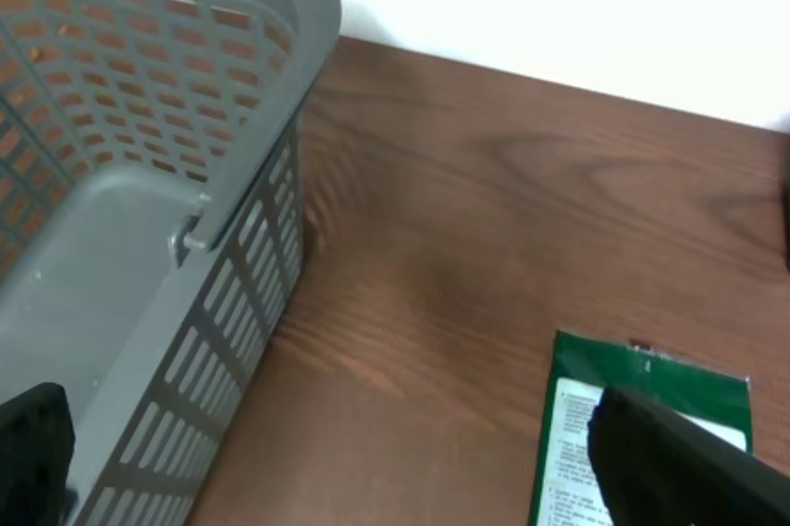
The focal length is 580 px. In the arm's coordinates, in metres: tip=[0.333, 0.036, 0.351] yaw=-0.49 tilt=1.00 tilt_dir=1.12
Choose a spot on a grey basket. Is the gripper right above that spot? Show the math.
Grey basket: pixel (23, 158)
Spot straight below the gripper: (354, 524)
Error right in the picture ≈ -0.261 m
Error up in the picture ≈ 0.255 m
Picture right, in the arm's axes = (cos(yaw), sin(yaw)) = (cos(-0.49), sin(-0.49)) = (0.882, -0.471)
Picture up, in the arm's axes = (-sin(yaw), cos(yaw)) = (0.471, 0.882)
Move = error right × picture right + error up × picture up = -0.261 × (0.882, -0.471) + 0.255 × (0.471, 0.882) = (-0.110, 0.348) m
Target = tip + move = (0.333, 0.036) + (-0.110, 0.348) = (0.223, 0.384) m
Distance to move = √((-0.110)² + 0.348²) = 0.365 m
Lined up (within 0.02 m)? 0.365 ≥ 0.02, so no
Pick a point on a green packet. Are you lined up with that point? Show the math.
Green packet: pixel (571, 441)
Spot straight below the gripper: (354, 524)
Error right in the picture ≈ 0.157 m
Error up in the picture ≈ 0.052 m
Picture right, in the arm's axes = (cos(yaw), sin(yaw)) = (cos(-0.49), sin(-0.49)) = (0.882, -0.471)
Picture up, in the arm's axes = (-sin(yaw), cos(yaw)) = (0.471, 0.882)
Move = error right × picture right + error up × picture up = 0.157 × (0.882, -0.471) + 0.052 × (0.471, 0.882) = (0.163, -0.028) m
Target = tip + move = (0.333, 0.036) + (0.163, -0.028) = (0.496, 0.008) m
Distance to move = √(0.163² + (-0.028)²) = 0.165 m
Lined up (within 0.02 m)? 0.165 ≥ 0.02, so no
